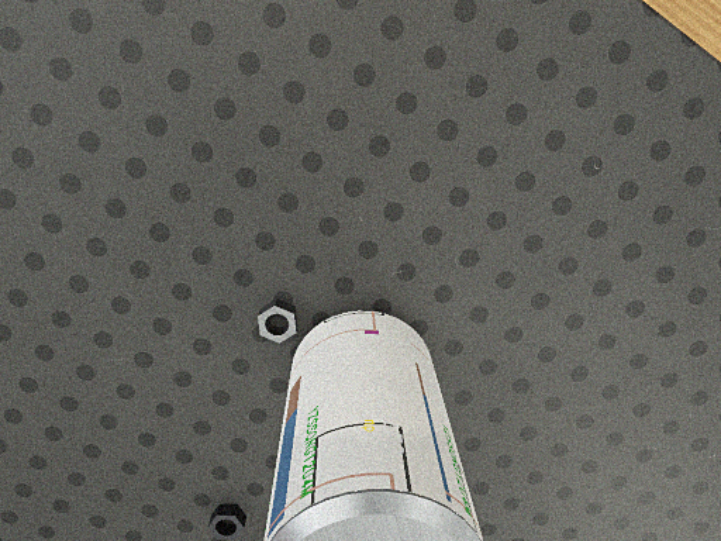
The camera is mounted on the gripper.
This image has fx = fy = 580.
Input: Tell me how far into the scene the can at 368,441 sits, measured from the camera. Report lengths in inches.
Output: 6.8 in
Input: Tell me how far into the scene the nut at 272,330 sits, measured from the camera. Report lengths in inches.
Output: 10.3 in
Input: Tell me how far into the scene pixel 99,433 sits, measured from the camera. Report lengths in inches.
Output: 11.2 in
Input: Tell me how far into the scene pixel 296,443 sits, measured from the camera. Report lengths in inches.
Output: 7.4 in
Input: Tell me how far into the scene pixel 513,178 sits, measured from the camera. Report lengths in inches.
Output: 9.6 in
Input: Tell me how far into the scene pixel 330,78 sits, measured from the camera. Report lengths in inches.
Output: 9.0 in
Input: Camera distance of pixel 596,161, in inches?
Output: 9.5 in
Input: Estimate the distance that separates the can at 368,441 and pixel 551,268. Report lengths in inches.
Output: 5.2 in
